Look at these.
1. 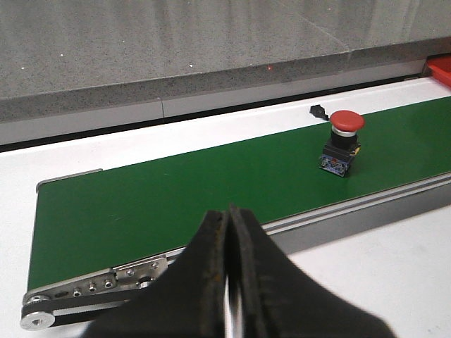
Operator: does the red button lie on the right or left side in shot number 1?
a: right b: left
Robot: a
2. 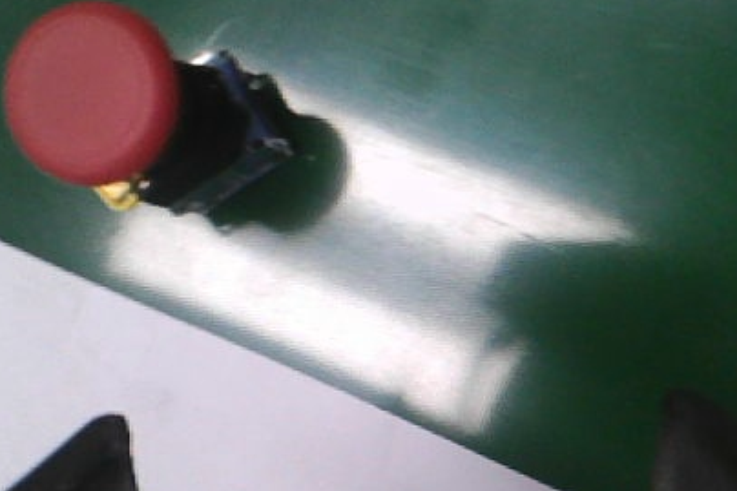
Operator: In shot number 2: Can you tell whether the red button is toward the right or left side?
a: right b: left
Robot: b
